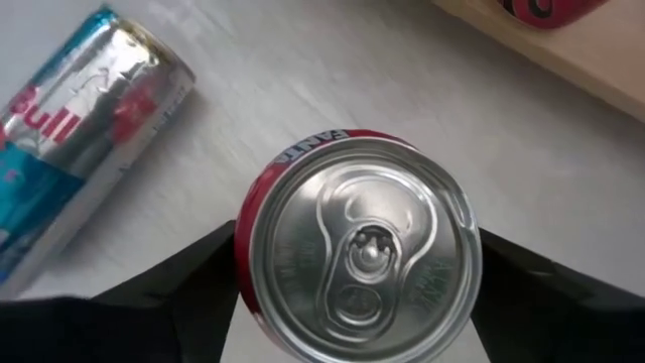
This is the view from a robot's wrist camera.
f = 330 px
How far are the gripper fingertips from the upright red can located at (359, 242)?
A. 1.5 cm
B. 12.8 cm
C. 6.3 cm
D. 3.1 cm
Answer:
D
